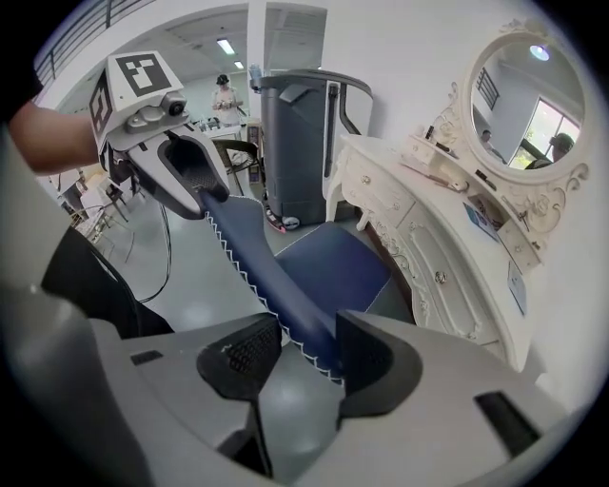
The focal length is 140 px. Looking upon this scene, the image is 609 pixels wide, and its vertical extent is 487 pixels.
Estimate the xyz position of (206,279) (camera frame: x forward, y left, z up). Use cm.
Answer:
(90.1, 73.5, -26.0)

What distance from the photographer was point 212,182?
0.15 meters

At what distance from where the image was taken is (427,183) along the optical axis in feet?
1.16

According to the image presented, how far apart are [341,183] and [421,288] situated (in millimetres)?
613

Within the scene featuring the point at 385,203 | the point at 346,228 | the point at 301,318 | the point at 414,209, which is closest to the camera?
the point at 301,318

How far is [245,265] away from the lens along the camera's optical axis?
0.11m

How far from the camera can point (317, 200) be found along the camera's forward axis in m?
1.04

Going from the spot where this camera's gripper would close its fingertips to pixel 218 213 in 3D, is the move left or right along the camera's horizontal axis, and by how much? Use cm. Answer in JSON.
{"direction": "left", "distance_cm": 8.4}

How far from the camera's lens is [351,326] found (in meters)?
0.07

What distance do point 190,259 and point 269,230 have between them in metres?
0.70

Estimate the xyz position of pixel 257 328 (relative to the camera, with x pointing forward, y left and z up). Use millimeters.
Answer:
(69, 28, -47)

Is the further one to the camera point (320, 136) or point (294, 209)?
point (294, 209)

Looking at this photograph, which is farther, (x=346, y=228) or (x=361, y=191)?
(x=346, y=228)

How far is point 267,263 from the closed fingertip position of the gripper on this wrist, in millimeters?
45

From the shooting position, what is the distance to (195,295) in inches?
32.26

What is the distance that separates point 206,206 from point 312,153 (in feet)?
2.68

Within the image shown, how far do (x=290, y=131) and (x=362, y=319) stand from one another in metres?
0.87

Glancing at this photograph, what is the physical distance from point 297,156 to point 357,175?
0.42m

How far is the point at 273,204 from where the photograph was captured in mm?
1038

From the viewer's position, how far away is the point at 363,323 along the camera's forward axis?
2.73 inches

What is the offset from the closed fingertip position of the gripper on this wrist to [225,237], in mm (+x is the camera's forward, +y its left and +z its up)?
(8, 64, 58)

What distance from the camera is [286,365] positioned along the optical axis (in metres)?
0.65

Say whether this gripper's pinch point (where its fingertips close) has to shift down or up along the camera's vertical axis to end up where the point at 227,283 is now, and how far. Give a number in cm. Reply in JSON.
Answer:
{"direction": "down", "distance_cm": 22.8}

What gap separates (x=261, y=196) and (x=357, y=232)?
104.8 centimetres

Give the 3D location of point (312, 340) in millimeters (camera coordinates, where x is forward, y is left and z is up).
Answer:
(81, -3, -62)

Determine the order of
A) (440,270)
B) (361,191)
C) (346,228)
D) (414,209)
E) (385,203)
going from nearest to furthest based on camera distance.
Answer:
(440,270), (414,209), (385,203), (361,191), (346,228)
